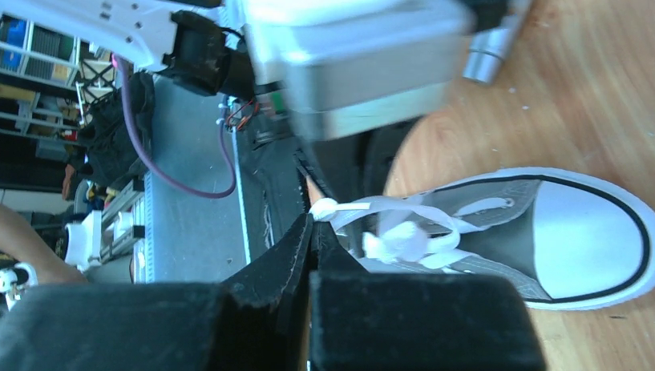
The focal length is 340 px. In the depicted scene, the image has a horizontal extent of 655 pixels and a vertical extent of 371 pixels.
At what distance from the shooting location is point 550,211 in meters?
0.20

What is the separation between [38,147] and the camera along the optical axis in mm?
3638

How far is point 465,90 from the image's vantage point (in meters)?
0.29

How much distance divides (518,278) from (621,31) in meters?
0.18

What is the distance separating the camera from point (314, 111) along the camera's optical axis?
8.2cm

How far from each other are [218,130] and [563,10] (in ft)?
1.61

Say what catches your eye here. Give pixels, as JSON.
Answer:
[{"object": "white lace", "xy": [368, 204]}]

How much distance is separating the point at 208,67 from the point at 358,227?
314 mm

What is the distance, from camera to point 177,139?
696mm

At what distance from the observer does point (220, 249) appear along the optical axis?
21.01 inches

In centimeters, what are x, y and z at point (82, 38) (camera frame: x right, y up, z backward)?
(-23.5, 14.2, -32.6)

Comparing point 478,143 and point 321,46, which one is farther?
point 478,143

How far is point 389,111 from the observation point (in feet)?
0.29

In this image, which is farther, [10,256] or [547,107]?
[10,256]

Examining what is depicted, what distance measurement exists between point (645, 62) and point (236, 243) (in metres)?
0.47

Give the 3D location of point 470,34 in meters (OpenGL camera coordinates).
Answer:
(0.033, 0.035, -0.078)

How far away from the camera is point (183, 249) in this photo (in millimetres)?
619

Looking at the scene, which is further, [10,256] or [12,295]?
[10,256]
